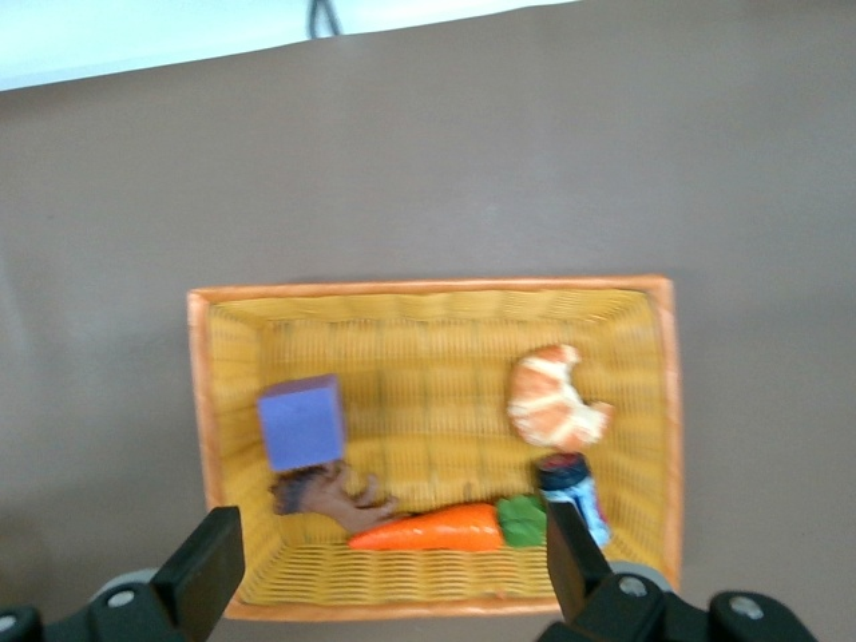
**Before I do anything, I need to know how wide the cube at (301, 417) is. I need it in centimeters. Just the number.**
6.5

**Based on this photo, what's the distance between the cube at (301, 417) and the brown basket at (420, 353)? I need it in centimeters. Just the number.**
12.6

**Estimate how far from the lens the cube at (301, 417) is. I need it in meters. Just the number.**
0.428

